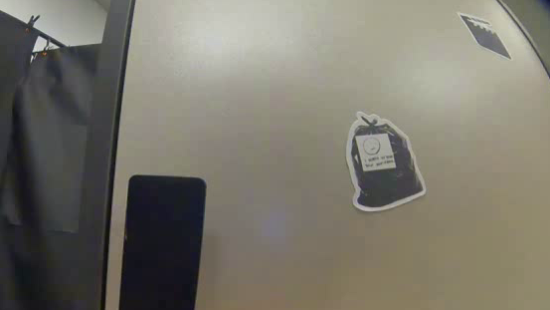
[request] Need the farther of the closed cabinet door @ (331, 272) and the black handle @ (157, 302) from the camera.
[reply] The closed cabinet door
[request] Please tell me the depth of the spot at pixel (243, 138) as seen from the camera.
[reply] 162 millimeters
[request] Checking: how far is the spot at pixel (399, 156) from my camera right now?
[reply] 168 millimeters
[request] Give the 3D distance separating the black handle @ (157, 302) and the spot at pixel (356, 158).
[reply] 122 millimeters
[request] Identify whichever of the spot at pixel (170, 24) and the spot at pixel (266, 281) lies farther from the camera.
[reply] The spot at pixel (170, 24)
